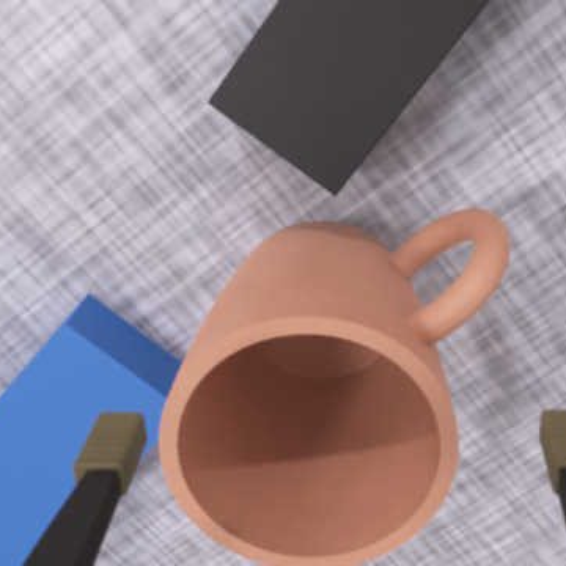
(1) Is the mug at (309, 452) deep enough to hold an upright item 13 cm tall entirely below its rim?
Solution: no
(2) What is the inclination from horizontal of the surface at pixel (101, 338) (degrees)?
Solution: 89°
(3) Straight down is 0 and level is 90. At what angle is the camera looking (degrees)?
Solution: 23°
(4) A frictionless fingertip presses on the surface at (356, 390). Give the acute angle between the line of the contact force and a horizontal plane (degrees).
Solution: 7°
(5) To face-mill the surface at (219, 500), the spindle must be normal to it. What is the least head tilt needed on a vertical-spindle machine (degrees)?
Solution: 90°
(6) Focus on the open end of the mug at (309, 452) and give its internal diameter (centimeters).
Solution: 7 cm
